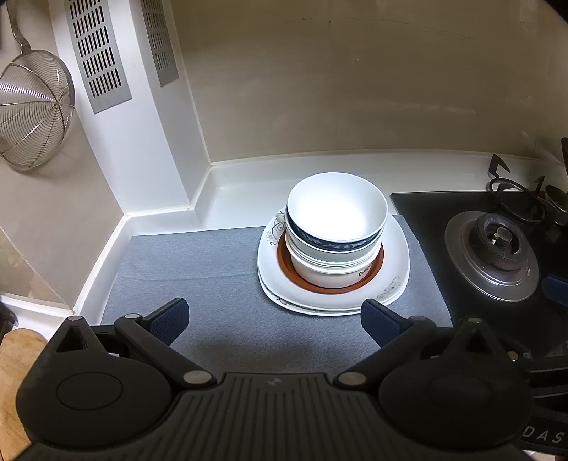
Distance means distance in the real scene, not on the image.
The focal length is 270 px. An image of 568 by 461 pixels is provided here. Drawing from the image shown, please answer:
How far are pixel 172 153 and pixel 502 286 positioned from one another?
56.2 centimetres

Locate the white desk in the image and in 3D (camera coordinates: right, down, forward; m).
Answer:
(245, 184), at (-0.079, -0.112, 0.583)

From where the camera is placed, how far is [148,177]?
41.2 centimetres

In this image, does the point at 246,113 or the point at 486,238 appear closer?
the point at 486,238

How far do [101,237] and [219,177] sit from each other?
288 millimetres

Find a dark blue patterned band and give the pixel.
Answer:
(336, 245)

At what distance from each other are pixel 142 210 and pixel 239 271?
0.24 metres

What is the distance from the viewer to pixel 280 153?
55.7 centimetres

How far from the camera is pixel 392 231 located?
0.40m

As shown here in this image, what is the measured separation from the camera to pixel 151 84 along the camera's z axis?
31.1cm

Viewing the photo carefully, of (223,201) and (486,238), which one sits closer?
(486,238)

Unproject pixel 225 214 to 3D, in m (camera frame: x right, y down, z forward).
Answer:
(-0.109, -0.041, 0.512)

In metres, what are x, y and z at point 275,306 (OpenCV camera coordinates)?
(-0.008, 0.094, 0.340)

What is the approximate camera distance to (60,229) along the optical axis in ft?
0.96

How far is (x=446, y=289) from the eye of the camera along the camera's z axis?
0.32 m

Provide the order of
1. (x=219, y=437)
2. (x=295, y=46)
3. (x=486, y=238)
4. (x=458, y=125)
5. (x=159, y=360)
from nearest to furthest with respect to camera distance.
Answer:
1. (x=219, y=437)
2. (x=159, y=360)
3. (x=486, y=238)
4. (x=295, y=46)
5. (x=458, y=125)

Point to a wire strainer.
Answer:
[32, 110]

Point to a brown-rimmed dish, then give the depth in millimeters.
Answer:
(284, 262), 377 millimeters

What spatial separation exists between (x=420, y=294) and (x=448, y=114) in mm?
418

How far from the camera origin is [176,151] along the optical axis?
0.41 meters

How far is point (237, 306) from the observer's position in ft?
1.14

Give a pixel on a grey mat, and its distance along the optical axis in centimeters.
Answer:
(220, 284), 37.9 centimeters
